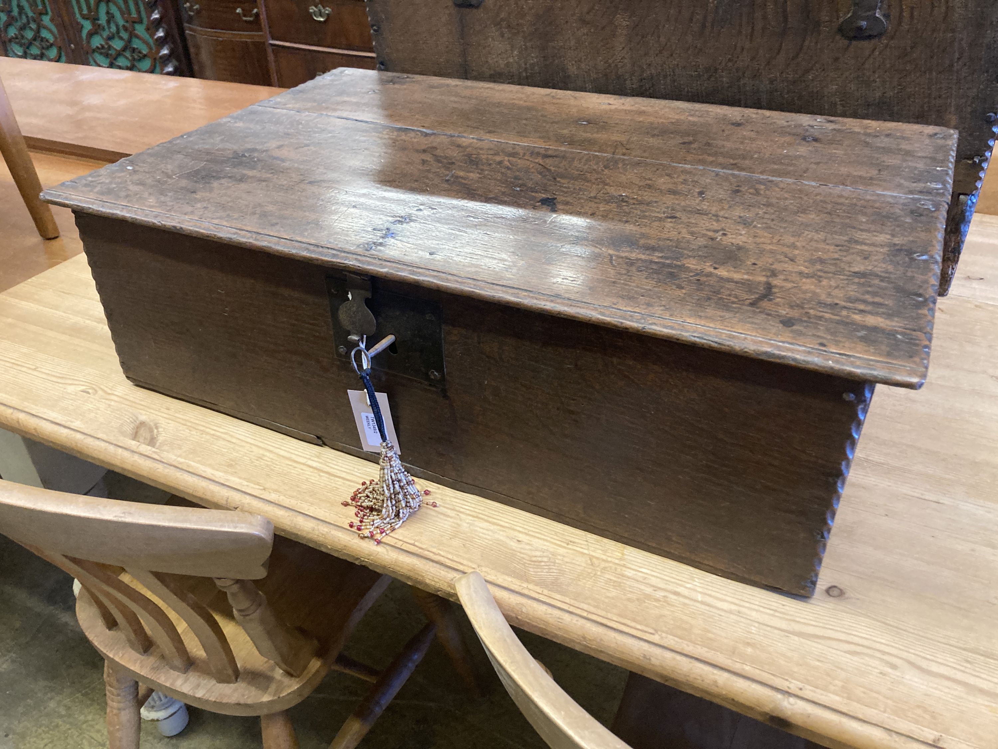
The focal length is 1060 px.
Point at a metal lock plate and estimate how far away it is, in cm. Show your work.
Position in the image: (396, 322)
Endpoints: (325, 285), (445, 373)
Size in pixels = √((445 − 325)² + (373 − 285)²) = 149 px
Actual size ≈ 11.5 cm
Depth = focal length × actual size / size in pixels = 1060 × 11.5 / 149 = 81.8 cm
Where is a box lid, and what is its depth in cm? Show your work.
Position in the image: (582, 208)
Endpoints: (44, 194), (938, 250)
Size in pixels = √((938 − 44)² + (250 − 194)²) = 896 px
Actual size ≈ 72.1 cm
Depth = focal length × actual size / size in pixels = 1060 × 72.1 / 896 = 85.3 cm
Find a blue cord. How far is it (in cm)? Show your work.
Position in the image: (374, 403)
Endpoints: (363, 370), (385, 441)
Size in pixels = √((385 − 363)² + (441 − 370)²) = 74 px
Actual size ≈ 5.9 cm
Depth = focal length × actual size / size in pixels = 1060 × 5.9 / 74 = 84.5 cm
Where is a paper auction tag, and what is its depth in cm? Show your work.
Position in the image: (370, 422)
Endpoints: (357, 390), (398, 453)
Size in pixels = √((398 − 357)² + (453 − 390)²) = 75 px
Actual size ≈ 6.3 cm
Depth = focal length × actual size / size in pixels = 1060 × 6.3 / 75 = 89.0 cm
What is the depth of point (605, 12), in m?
1.05
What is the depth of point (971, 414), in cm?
94.6
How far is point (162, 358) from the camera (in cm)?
97.2
